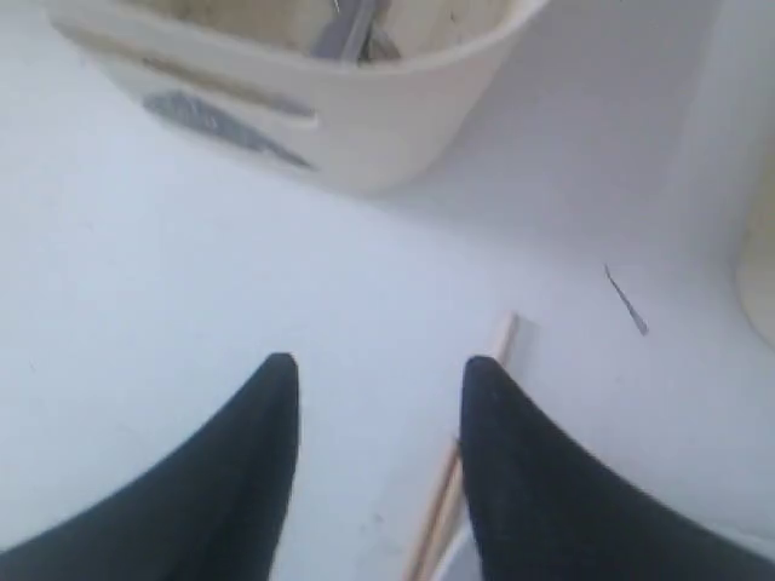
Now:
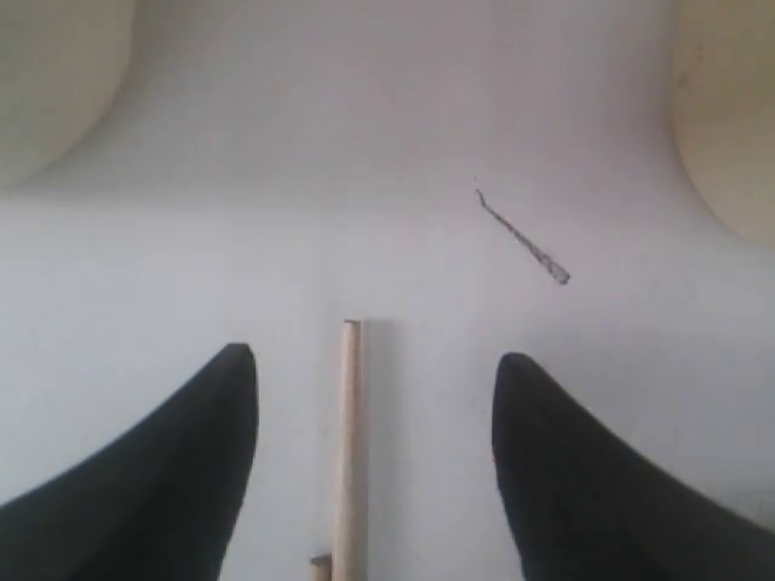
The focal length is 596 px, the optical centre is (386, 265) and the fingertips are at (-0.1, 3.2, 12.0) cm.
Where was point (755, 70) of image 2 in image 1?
out of view
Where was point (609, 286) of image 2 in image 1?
[673, 345]
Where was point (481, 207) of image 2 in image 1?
[605, 275]
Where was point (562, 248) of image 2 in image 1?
[649, 313]
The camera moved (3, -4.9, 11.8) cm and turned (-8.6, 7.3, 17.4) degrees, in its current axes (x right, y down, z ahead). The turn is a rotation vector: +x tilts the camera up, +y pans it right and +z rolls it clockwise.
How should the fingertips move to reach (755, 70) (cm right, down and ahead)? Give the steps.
Same point in image 1: out of view, so can't triangulate
Depth by eye ≈ 14.6 cm
Right of the camera ≈ 8.9 cm
Down from the camera ≈ -4.7 cm
From the fingertips = (right, down, depth) - fingertips = (8.9, -4.7, 14.6) - (-0.1, 3.2, 12.0) = (9.0, -7.9, 2.6) cm
Is that point where the fingertips would close? no
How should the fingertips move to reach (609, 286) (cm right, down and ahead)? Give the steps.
Same point in image 1: (673, 345)
Lens distortion: small
With the camera's turn undone = (673, 345) rotated by (8.6, -7.3, -17.4) degrees = (583, 181)
Parallax in y = 181 - 286 = -105 px
Pixels from centre = 181 - 265 = -84 px
Depth = (focal length · move down - pixels from centre · move ahead) / parallax = (596 · (-4.9) - (-84) · 11.8) / (-105) = (-2920.4 - (-991.2)) / (-105) = -1929.2 / (-105) = 18.4 cm
Right of the camera = (x - centre x) · depth / focal length = (609 - 386) · 18.4 / 596 = 6.9 cm
Down from the camera = (y - centre y) · depth / focal length = (286 - 265) · 18.4 / 596 = 0.6 cm
From the fingertips = (right, down, depth) - fingertips = (6.9, 0.6, 18.4) - (-0.1, 3.2, 12.0) = (7.0, -2.6, 6.4) cm
Is that point where the fingertips would close? no
